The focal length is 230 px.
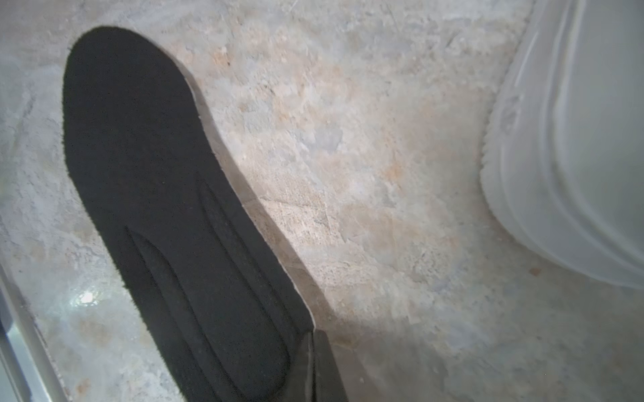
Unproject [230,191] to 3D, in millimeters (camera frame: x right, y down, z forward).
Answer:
(-42, -11, 118)

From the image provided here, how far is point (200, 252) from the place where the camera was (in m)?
0.113

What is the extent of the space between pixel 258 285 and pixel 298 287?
19 mm

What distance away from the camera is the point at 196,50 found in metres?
0.140

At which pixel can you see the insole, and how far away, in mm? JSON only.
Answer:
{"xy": [167, 194], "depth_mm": 120}

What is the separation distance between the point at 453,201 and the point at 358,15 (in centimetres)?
10.7

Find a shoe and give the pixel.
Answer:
[575, 139]

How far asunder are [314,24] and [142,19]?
117 mm

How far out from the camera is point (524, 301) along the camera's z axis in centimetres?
9.3

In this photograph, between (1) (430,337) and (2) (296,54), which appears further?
(2) (296,54)

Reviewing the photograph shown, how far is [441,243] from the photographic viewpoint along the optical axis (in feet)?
0.331

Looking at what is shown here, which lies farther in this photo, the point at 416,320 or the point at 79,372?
the point at 79,372

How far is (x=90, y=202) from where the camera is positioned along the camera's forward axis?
12.6 centimetres

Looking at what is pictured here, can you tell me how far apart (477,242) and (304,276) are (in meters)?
0.078

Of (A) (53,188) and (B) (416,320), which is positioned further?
(A) (53,188)

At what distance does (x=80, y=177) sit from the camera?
128 mm

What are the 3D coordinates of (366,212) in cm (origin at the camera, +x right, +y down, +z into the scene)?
(2.6, 0.0, 10.9)

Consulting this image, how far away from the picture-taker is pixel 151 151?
0.410ft

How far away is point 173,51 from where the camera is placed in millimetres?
142
